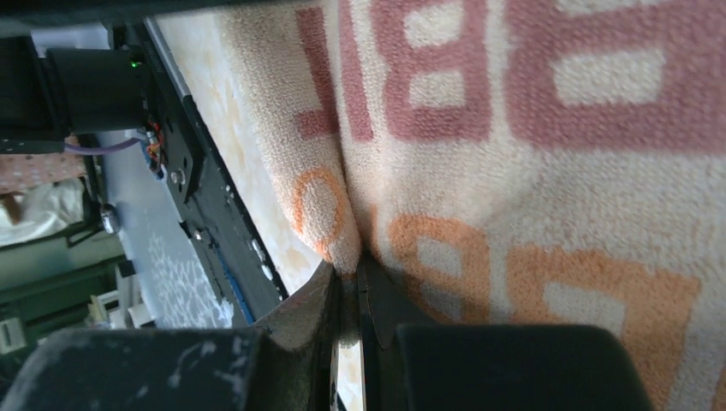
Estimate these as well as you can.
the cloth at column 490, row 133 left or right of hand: right
